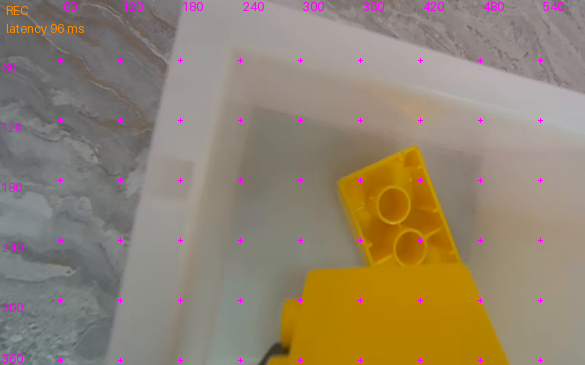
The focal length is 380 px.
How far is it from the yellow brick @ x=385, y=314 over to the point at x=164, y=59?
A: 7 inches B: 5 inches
B
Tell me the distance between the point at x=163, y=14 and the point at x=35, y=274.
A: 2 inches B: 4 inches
B
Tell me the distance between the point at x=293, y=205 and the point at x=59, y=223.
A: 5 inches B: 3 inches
B
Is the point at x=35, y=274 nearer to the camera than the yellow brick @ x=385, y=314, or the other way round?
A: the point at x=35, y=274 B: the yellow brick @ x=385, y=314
B
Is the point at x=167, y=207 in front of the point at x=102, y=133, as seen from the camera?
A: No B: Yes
B
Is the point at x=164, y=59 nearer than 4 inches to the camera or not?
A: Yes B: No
B
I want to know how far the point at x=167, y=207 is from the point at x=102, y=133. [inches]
4 inches
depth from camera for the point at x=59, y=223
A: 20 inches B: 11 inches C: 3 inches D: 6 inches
D
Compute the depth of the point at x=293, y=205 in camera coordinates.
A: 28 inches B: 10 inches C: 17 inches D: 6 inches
D
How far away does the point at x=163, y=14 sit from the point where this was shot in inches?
6 inches
